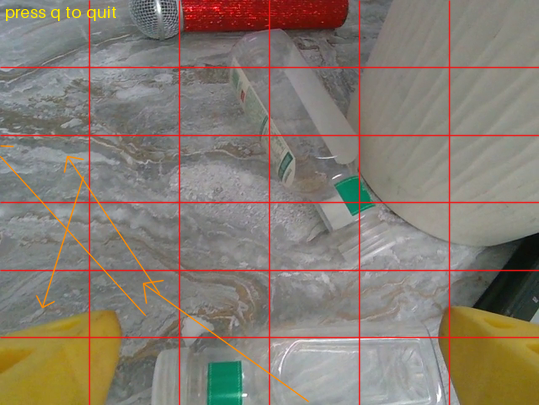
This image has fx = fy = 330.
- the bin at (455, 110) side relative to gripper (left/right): right
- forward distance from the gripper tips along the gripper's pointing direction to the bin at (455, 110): 130mm
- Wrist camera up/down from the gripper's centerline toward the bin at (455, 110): up
